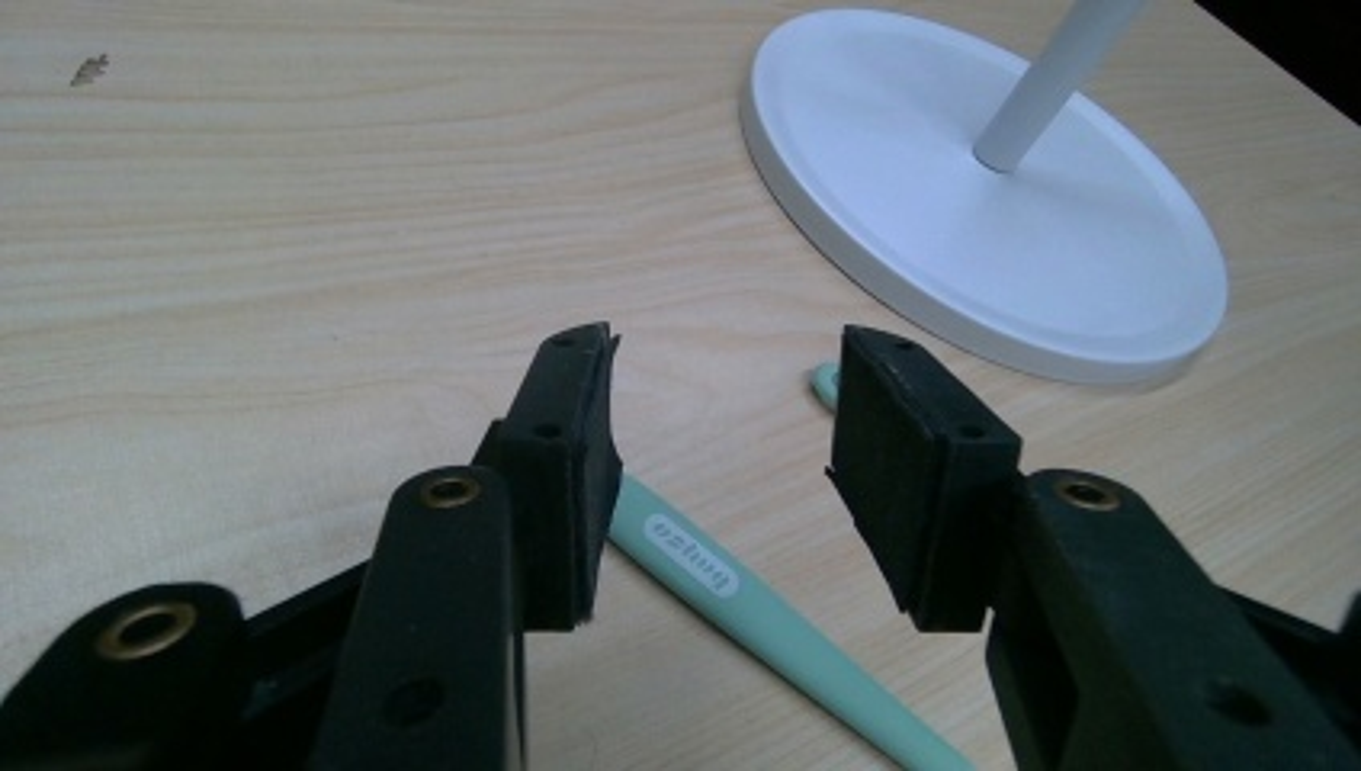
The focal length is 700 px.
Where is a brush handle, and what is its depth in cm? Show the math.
Position in the image: (653, 534)
Edges: (765, 663), (801, 618)
Size in pixels = sqrt((801 - 765)**2 + (663 - 618)**2) = 58 px
Real size ~ 1.3 cm
Distance from the camera = focal length * real size / size in pixels = 700 * 1.3 / 58 = 15.7 cm
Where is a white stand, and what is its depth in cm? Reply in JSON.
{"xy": [1048, 258], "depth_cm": 25.5}
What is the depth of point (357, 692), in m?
0.051
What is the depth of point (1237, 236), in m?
0.331
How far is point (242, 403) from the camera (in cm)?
15.3
